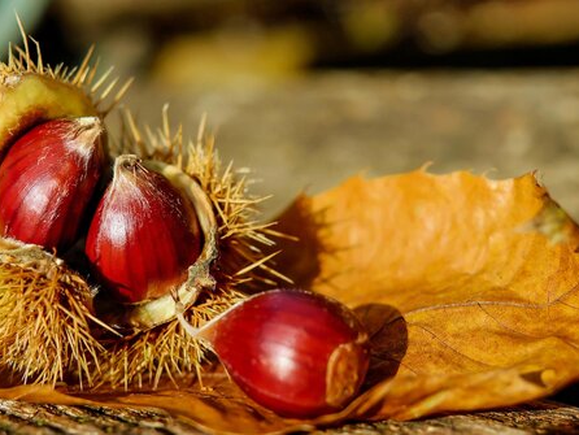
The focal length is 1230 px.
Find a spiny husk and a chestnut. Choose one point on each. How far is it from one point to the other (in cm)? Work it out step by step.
Spiny husk: at (226, 273), depth: about 24.1 cm
Chestnut: at (290, 351), depth: about 20.8 cm
Difference in the image plane: about 1.6 cm
Depth difference = 24.1 - 20.8 = 3.3 cm
Total distance = sqrt(difference in the image plane^2 + depth difference^2) = sqrt(1.6^2 + 3.3^2) = 3.7 cm
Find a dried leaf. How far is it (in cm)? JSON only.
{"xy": [461, 287], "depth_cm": 23.6}
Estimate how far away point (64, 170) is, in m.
0.23
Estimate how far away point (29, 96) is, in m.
0.24
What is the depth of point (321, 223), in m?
0.26
